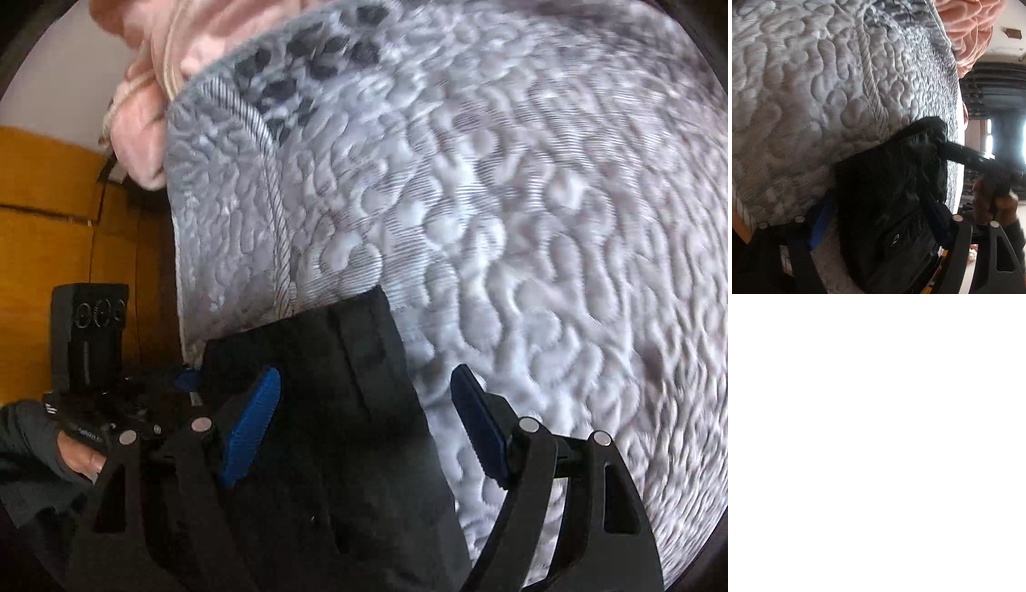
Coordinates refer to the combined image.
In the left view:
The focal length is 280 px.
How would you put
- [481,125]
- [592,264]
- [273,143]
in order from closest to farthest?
1. [592,264]
2. [481,125]
3. [273,143]

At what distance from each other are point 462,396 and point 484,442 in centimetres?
2.5

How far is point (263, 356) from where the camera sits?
0.156 meters

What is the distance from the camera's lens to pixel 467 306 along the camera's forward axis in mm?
127

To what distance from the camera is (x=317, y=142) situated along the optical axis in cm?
16.5

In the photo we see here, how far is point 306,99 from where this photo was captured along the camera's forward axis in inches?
6.84

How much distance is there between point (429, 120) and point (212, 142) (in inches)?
6.97

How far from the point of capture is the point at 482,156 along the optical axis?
0.123 metres

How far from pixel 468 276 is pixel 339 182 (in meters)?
0.092

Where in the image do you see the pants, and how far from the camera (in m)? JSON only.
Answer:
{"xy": [337, 410], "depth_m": 0.139}

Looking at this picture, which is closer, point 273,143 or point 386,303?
point 386,303

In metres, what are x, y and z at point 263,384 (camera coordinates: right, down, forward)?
(-0.039, 0.033, 0.100)

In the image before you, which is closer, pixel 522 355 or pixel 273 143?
pixel 522 355

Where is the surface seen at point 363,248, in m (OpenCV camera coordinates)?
(0.000, -0.027, 0.148)

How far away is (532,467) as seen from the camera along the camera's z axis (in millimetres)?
54

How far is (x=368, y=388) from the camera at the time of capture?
135mm

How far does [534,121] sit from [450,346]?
0.134 metres

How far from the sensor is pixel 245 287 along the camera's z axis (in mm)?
201
